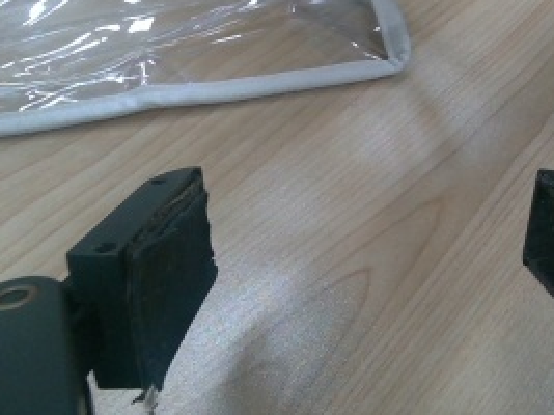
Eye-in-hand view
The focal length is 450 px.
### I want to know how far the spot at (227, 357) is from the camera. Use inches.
About 5.3 inches from the camera.

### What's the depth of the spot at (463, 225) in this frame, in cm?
Its depth is about 15.1 centimetres.

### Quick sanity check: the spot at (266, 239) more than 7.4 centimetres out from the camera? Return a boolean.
true

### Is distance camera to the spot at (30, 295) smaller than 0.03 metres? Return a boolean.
false

